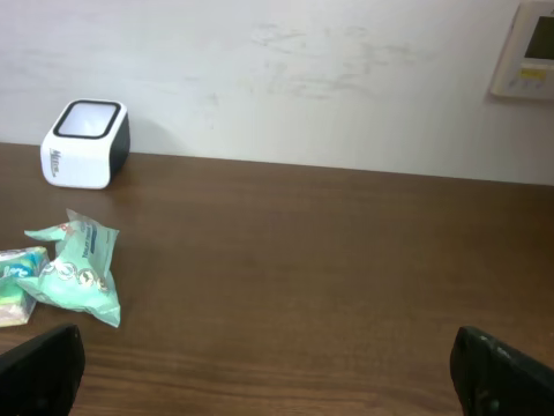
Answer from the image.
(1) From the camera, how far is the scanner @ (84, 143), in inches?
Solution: Around 18.8in
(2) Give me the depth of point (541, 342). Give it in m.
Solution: Around 0.335m
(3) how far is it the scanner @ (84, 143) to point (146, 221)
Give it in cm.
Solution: Around 14.1cm
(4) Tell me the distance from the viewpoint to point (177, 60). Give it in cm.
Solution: Around 55.1cm
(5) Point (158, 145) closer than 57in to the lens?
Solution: Yes
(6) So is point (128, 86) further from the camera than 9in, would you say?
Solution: Yes
